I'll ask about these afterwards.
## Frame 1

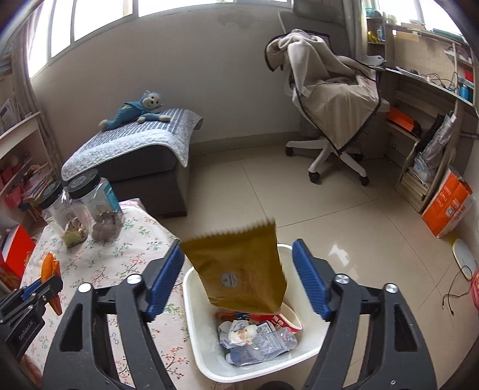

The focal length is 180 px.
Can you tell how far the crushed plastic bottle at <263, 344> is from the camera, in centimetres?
Approx. 31.2 cm.
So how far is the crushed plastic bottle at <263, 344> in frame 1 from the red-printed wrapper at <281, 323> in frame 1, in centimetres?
Approx. 6.7 cm.
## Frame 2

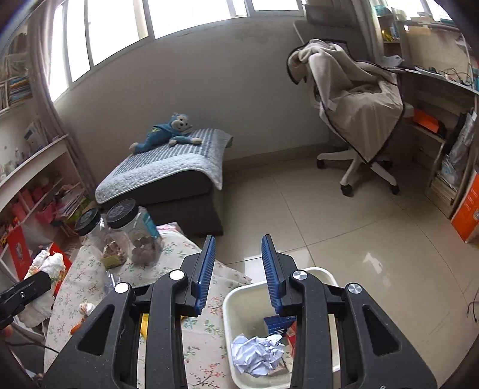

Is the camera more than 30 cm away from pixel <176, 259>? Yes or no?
Yes.
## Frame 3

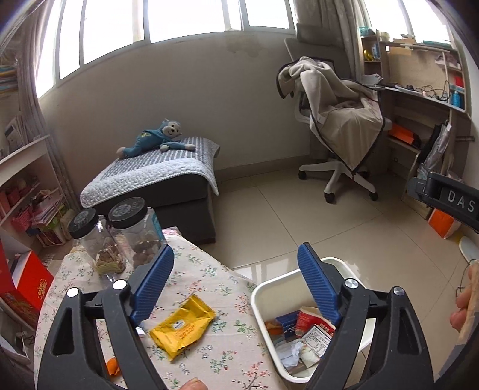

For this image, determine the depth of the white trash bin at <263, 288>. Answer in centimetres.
Approx. 33.6 cm.
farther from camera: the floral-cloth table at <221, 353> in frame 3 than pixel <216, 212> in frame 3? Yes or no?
No.
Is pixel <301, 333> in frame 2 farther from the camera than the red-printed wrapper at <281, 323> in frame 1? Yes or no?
No.
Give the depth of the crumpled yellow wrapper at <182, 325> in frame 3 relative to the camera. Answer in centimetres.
Approx. 27.0 cm.
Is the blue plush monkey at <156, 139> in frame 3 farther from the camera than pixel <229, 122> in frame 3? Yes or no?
No.
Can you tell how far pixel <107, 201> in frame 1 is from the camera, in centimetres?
Approx. 35.0 cm.
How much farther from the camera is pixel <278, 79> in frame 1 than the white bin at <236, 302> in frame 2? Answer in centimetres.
71.1 cm.
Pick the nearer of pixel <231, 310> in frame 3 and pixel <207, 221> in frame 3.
Pixel <231, 310> in frame 3.
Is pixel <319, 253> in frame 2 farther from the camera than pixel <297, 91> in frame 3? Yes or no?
No.
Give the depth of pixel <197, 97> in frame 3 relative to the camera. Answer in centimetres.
Approx. 101.9 cm.
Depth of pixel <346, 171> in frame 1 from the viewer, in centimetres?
Approx. 101.6 cm.
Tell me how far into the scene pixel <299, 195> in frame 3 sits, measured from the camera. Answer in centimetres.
Approx. 107.0 cm.
